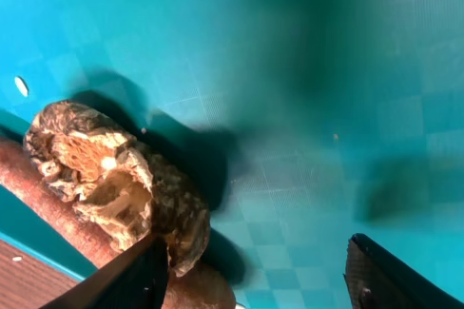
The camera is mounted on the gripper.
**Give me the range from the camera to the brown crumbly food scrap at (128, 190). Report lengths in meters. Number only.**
0.095

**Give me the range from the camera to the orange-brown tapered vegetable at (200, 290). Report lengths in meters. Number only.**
0.111

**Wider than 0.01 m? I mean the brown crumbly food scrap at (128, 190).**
Yes

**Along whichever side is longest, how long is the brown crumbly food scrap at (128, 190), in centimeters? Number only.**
6.6

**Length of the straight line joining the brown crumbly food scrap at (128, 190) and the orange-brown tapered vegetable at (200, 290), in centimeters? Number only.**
4.6

